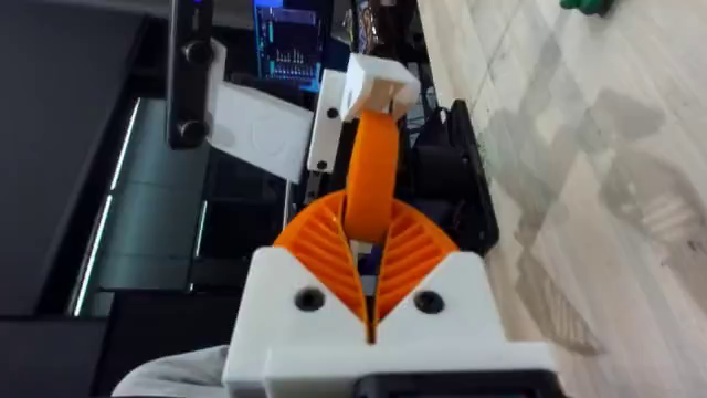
Please report the distance between the lens and the spot at <378, 80>.
21.7 centimetres.
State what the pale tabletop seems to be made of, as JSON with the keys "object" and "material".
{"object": "tabletop", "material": "wood or wood-effect laminate"}
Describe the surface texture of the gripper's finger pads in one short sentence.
The finger pads have a row of parallel ridges.
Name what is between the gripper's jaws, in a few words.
An orange piece
Need depth of the surface at <639, 349> from the camera.
23.6 centimetres.
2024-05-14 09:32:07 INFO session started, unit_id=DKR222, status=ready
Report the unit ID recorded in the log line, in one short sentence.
The unit ID is DKR222.
Tell me how far into the scene the surface at <569, 210> sits, measured from the camera.
30.1 centimetres.
Using depth, how far is the spot at <378, 80> from the surface at <669, 222>?
17.6 centimetres.
